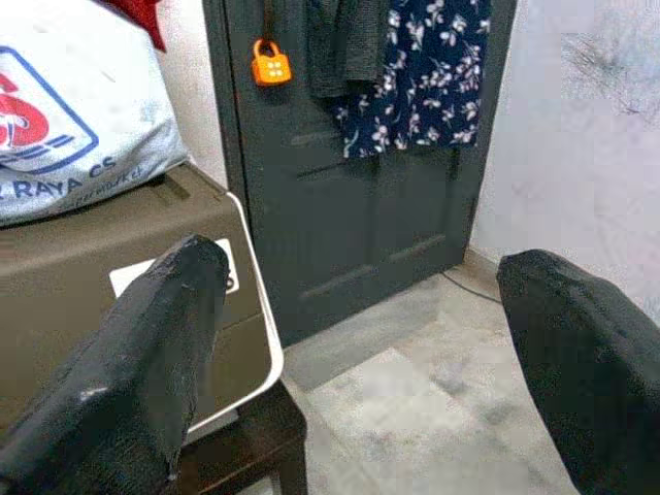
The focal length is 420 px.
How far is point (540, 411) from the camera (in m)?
0.084
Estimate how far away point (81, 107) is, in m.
0.375
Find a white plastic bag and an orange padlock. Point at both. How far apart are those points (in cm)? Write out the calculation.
White plastic bag: pixel (88, 124), depth ≈ 37.7 cm
Orange padlock: pixel (271, 69), depth ≈ 75.3 cm
Offset across the image ≈ 23.6 cm
Depth offset = 75.3 - 37.7 = 37.6 cm
Straight-line distance = √(offset across the image² + depth offset²) = √(23.6² + 37.6²) = 44.4 cm
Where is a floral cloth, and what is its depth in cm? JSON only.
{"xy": [425, 102], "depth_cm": 97.4}
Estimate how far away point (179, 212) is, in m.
0.380
